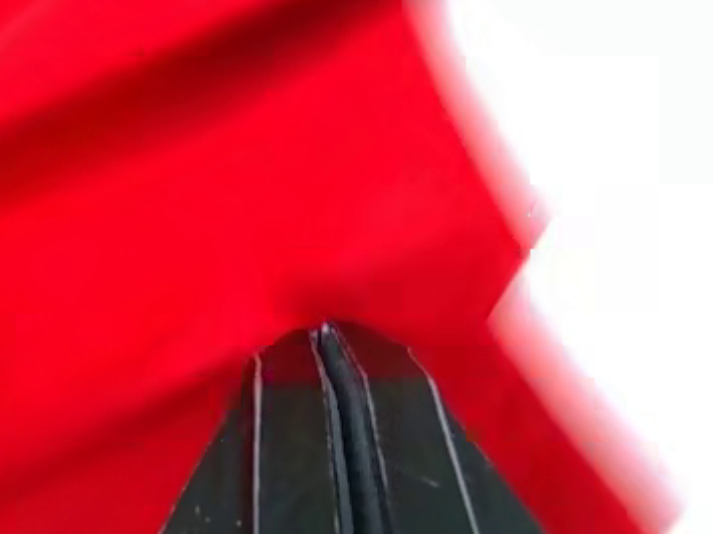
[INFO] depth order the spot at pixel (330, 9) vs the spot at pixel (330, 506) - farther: spot at pixel (330, 9)
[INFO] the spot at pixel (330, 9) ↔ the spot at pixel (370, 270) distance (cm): 4.3
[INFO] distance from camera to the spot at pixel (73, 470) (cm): 8.8
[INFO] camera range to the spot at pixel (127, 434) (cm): 9.0
